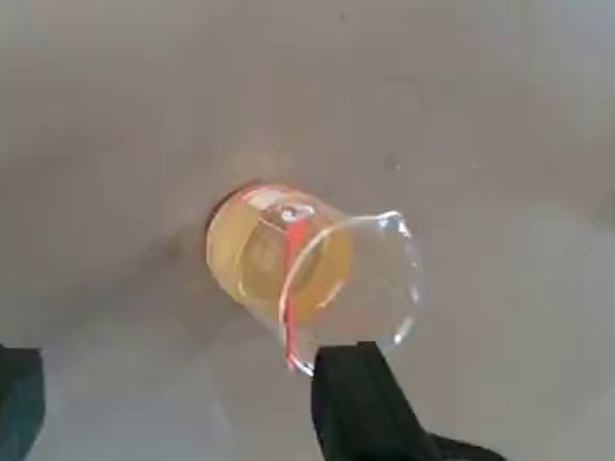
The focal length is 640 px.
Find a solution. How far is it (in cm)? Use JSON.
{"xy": [259, 255], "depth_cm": 30.4}
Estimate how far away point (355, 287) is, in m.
0.334
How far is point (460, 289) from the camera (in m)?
0.445
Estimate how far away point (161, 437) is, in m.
0.372
